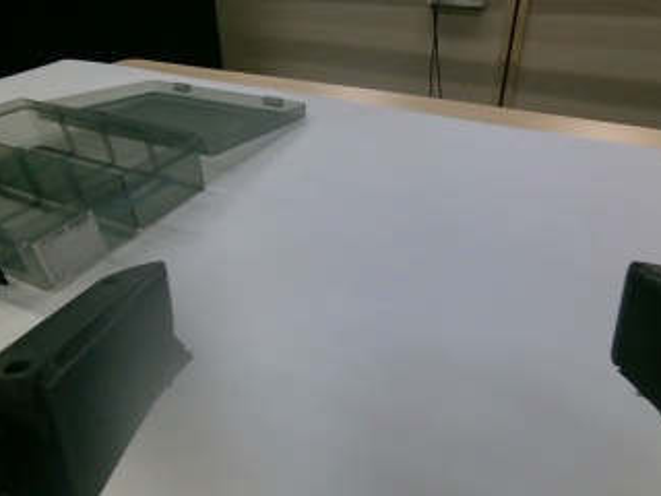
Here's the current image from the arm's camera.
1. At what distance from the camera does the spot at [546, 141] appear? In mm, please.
It's about 361 millimetres away.
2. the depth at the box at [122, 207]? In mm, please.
Close to 265 millimetres.
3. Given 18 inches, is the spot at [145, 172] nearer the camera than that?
Yes
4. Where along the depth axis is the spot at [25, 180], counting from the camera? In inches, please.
About 12.6 inches from the camera.
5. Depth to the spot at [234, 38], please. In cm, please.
Somewhere near 172.2 centimetres.
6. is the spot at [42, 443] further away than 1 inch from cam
Yes
